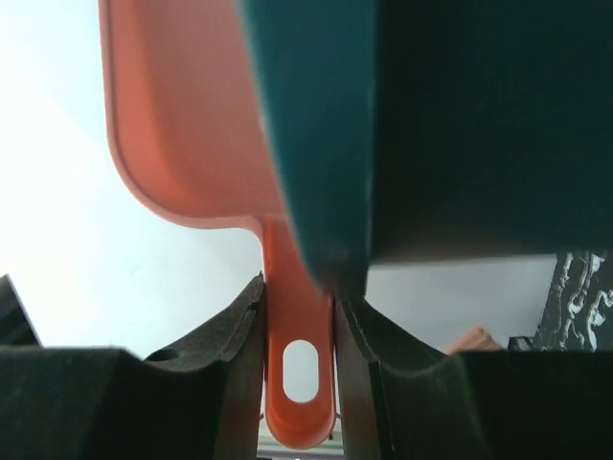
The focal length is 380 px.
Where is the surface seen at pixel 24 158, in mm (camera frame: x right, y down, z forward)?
(-448, -119, 588)

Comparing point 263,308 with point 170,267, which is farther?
point 170,267

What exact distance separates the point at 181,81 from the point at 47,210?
1.998ft

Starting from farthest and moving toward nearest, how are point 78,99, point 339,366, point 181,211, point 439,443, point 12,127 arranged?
point 12,127
point 78,99
point 181,211
point 339,366
point 439,443

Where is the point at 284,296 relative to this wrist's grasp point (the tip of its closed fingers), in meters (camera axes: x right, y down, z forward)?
(-0.006, 0.002, -0.016)

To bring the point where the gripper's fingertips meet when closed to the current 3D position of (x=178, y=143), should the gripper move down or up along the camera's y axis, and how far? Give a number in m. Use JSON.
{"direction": "up", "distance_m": 0.057}

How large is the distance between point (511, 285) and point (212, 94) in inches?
23.07

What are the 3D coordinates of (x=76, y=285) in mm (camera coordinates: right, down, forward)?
(-429, 95, 691)

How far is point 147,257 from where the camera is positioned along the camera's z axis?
0.633 metres

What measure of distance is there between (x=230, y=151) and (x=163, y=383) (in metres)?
0.123

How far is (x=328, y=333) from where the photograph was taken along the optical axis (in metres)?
0.132

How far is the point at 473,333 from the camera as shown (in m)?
0.235

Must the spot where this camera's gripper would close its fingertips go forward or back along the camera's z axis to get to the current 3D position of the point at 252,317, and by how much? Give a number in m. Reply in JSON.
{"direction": "back", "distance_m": 0.050}

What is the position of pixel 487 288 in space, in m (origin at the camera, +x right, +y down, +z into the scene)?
(0.290, 0.089, 0.601)

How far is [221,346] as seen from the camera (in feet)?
0.259

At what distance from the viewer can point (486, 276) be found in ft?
1.939

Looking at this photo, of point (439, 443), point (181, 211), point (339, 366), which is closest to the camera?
point (439, 443)

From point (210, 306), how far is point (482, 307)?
461 millimetres

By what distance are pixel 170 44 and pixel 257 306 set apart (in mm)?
114

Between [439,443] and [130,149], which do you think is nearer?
[439,443]

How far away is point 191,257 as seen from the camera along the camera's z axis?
0.618m

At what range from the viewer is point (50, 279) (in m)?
0.696

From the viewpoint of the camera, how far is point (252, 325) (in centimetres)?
9.5

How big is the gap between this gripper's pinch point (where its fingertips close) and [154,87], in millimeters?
99

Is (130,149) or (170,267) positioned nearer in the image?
(130,149)

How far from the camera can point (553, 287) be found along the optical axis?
1.688ft

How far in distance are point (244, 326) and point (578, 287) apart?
50.3 centimetres
